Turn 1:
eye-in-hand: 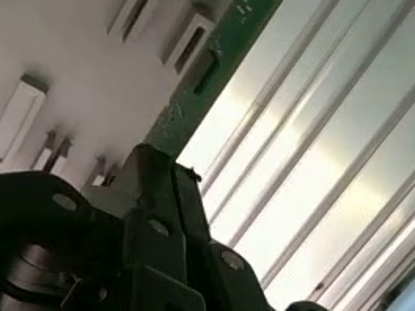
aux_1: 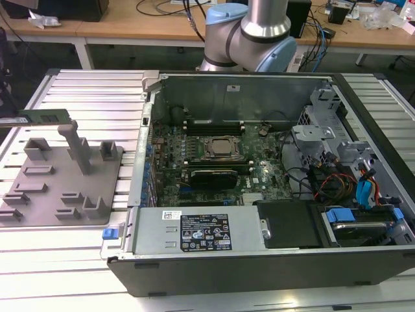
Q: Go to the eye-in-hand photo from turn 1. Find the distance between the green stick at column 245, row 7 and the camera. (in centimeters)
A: 18.1 cm
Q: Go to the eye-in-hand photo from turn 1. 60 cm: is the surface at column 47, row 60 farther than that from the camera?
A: no
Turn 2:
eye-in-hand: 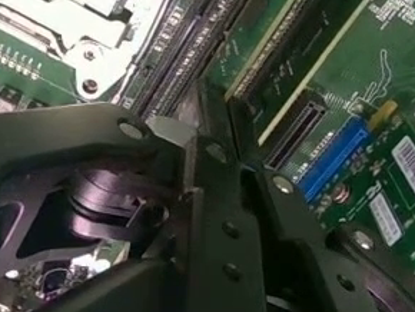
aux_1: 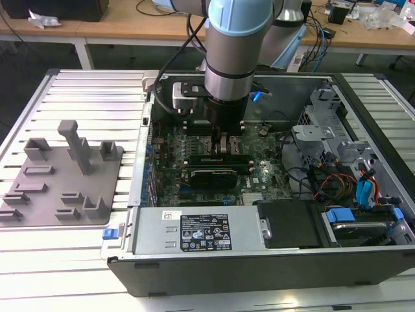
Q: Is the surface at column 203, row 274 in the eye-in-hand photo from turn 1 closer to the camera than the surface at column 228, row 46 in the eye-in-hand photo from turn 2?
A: yes
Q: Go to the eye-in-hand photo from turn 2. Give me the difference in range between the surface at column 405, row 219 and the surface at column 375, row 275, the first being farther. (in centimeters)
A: 3.8 cm
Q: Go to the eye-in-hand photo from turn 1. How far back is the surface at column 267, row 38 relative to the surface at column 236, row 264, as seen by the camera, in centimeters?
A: 25.9 cm
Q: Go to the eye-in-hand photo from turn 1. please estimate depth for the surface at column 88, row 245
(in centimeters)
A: 11.4 cm
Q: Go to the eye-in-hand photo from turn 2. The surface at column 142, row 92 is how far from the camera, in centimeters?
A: 19.3 cm
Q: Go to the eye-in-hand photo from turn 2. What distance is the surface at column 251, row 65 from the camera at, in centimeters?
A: 17.7 cm
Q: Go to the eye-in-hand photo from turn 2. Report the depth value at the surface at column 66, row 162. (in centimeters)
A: 9.9 cm
